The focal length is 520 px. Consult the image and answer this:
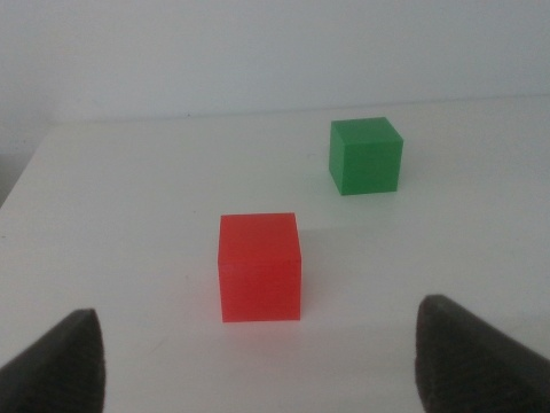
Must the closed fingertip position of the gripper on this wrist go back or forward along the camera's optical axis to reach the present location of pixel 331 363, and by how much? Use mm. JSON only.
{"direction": "forward", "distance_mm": 180}

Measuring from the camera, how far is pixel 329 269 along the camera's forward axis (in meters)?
0.37

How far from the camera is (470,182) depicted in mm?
465

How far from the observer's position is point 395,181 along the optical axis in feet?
1.45

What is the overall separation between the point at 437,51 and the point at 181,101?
302 mm

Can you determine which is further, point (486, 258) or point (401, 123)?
point (401, 123)

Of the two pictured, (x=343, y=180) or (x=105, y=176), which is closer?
(x=343, y=180)

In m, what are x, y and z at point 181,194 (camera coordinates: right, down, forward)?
(-0.084, -0.011, 0.465)

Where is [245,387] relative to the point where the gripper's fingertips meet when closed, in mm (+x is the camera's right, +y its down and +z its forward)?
(-15, 70, 166)

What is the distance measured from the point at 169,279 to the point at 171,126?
0.28 meters

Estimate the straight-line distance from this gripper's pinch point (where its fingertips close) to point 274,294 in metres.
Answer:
0.19

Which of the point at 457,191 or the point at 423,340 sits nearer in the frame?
the point at 423,340

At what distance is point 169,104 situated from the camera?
59.6cm

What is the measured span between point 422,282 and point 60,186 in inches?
13.33

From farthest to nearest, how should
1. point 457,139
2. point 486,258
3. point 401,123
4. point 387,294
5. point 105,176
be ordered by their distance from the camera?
1. point 401,123
2. point 457,139
3. point 105,176
4. point 486,258
5. point 387,294

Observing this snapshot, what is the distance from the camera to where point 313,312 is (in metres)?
0.33

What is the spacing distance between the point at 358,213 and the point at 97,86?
33.7cm

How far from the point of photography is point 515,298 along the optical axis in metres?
0.34

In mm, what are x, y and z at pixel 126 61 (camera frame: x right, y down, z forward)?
(-163, -160, 567)

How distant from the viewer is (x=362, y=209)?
0.43 m

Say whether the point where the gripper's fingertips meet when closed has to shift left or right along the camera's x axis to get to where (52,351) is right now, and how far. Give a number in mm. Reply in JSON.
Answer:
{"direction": "left", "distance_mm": 39}

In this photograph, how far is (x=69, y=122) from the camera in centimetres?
59.9

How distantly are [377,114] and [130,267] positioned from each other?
0.36 meters

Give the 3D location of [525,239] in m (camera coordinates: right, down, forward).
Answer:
(0.185, 0.024, 0.394)

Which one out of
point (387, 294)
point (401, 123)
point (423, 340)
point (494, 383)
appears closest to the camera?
point (494, 383)

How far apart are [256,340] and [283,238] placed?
6.4cm

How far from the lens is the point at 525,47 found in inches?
24.51
